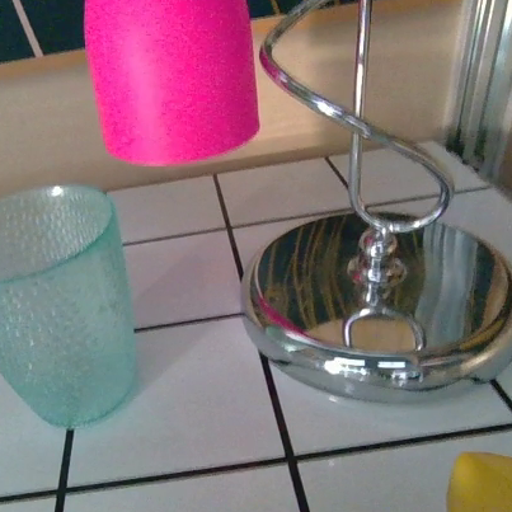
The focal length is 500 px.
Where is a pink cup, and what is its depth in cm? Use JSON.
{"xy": [170, 73], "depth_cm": 21.9}
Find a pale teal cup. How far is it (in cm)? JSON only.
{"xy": [37, 306], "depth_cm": 18.5}
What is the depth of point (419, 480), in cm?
19.8
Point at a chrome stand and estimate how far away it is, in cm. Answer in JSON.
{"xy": [383, 306], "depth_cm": 26.5}
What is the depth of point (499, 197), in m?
0.359
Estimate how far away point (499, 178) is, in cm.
44.4
